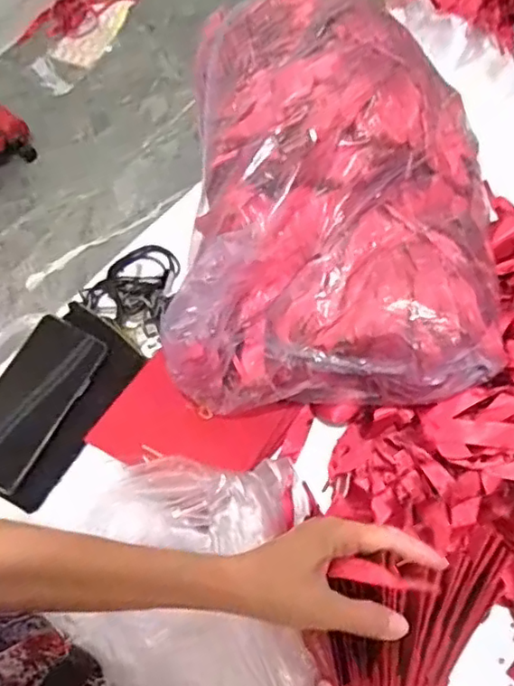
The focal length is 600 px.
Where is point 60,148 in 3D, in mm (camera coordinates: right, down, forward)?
(-559, -547, 1833)

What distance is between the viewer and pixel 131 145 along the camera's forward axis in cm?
178.0

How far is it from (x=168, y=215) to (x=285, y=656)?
47.3 cm

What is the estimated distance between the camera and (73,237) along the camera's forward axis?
66.29 inches

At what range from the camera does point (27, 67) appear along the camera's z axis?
6.287ft

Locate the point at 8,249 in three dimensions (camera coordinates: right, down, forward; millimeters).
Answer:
(-660, -241, 1688)

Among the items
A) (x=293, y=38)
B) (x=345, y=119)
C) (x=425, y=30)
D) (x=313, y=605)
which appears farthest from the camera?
(x=425, y=30)

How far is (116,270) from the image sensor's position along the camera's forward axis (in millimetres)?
662

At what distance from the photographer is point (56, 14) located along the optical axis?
1910 mm

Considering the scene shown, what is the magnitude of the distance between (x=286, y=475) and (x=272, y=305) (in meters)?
0.156

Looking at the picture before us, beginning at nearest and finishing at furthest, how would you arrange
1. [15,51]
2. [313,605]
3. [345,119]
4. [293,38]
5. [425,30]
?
1. [313,605]
2. [345,119]
3. [293,38]
4. [425,30]
5. [15,51]

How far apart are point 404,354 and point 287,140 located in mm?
187

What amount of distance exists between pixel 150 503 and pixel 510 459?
0.993 feet

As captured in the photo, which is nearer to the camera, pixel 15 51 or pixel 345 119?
pixel 345 119

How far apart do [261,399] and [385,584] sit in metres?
0.193

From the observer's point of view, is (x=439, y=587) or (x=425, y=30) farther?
(x=425, y=30)

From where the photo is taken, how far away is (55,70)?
184.6cm

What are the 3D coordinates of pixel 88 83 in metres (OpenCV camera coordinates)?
(-0.477, -0.734, 1.854)

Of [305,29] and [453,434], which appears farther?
[305,29]

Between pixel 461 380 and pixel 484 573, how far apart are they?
0.153 meters

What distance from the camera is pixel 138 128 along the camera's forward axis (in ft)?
5.853

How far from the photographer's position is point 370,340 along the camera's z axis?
44.6cm

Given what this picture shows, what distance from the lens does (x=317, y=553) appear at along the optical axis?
1.236 feet
